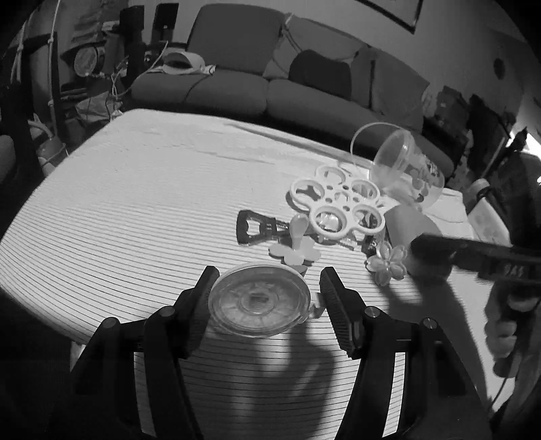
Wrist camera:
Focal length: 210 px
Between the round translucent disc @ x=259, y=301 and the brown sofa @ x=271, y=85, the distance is 100.2 centimeters.
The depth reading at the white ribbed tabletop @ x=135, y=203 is 18.5 centimeters.
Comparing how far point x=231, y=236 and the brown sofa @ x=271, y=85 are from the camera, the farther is the brown sofa @ x=271, y=85.
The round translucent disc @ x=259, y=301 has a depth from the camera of 11.1 centimeters.
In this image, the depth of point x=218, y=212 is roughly 20.4 centimeters.
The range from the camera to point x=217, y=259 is 16.7 centimeters.
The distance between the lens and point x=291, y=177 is 27.6 centimeters.
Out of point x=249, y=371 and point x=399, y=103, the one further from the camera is point x=399, y=103.
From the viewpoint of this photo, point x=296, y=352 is 12.7 centimeters away.
